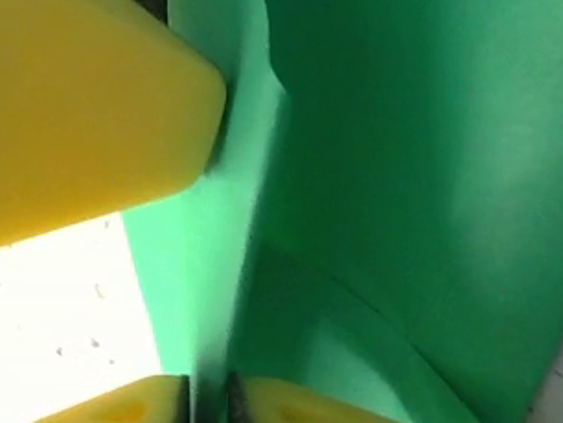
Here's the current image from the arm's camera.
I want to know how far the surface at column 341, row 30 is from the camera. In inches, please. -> 3.9 in
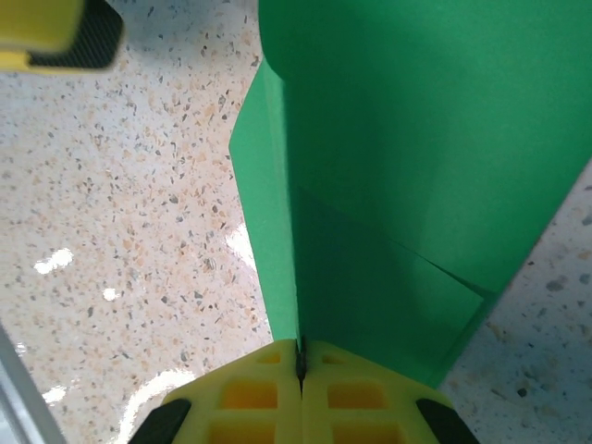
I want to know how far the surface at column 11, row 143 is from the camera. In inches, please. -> 7.7 in
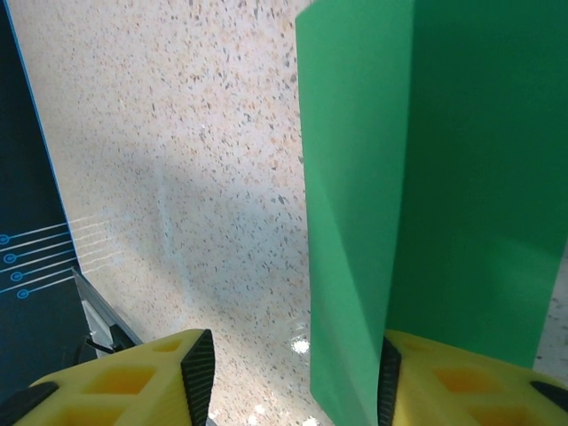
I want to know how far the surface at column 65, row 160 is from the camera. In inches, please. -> 18.9 in
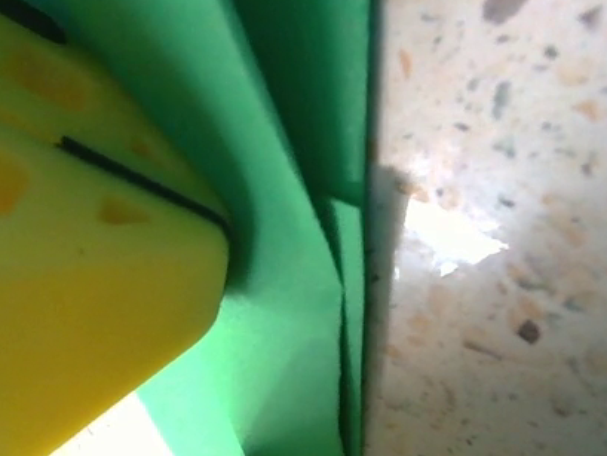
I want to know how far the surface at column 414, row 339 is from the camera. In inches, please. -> 2.4 in
